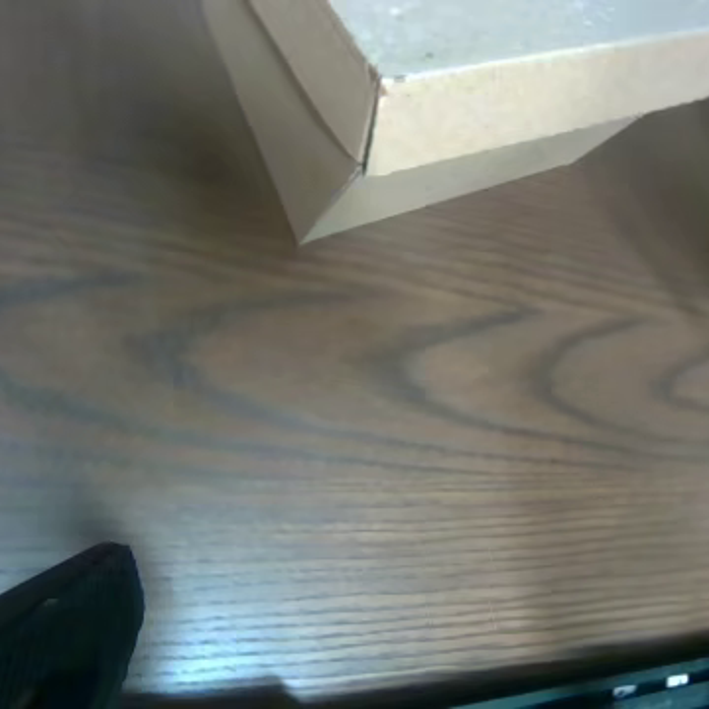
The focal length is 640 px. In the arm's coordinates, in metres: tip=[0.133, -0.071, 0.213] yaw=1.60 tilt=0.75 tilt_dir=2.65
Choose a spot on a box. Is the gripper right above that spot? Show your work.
Box: at (418, 99)
Where the gripper would land: (220, 505)
Error right in the picture ≈ 0.034 m
Error up in the picture ≈ 0.136 m
Picture right, in the arm's axes = (cos(yaw), sin(yaw)) = (cos(1.60), sin(1.60)) = (-0.029, 1.000)
Picture up, in the arm's axes = (-sin(yaw), cos(yaw)) = (-1.000, -0.029)
Move = error right × picture right + error up × picture up = 0.034 × (-0.029, 1.000) + 0.136 × (-1.000, -0.029) = (-0.137, 0.030) m
New position = tip + move = (0.133, -0.071) + (-0.137, 0.030) = (-0.004, -0.041) m
Length of the move = √((-0.137)² + 0.030²) = 0.140 m
Lined up (within 0.02 m)? 0.140 ≥ 0.02, so no
